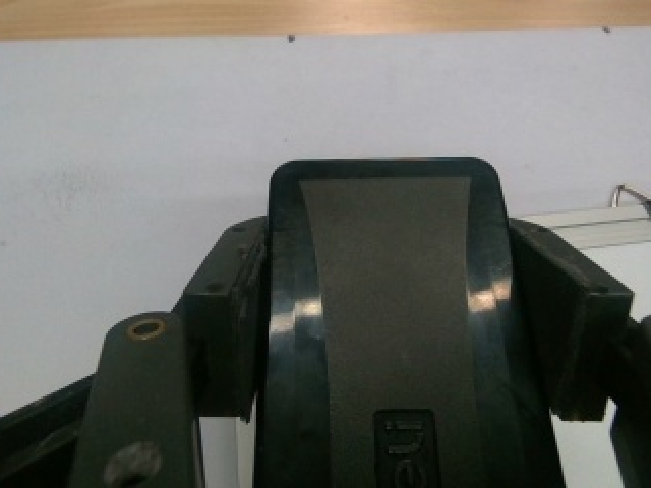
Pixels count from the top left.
(1) Give the range difference of the spot at pixel (x=243, y=110) relative to the black eraser-like block at (x=385, y=295). Measure in inches.
Solution: 5.7 in
(2) Depth reading at the spot at pixel (x=66, y=100)? Measure in inches.
Solution: 8.7 in
(3) Measure the black eraser-like block at (x=385, y=295) to the spot at pixel (x=466, y=218), straight line. Measure in inches.
Solution: 0.9 in
(4) i need the depth for the spot at pixel (x=588, y=173)
Measure in inches.
Solution: 8.2 in
(5) The spot at pixel (x=62, y=371) is how far from the camera? Measure in inches.
Solution: 6.0 in
(6) distance camera the spot at pixel (x=411, y=336)
Measure in inches.
Solution: 2.9 in
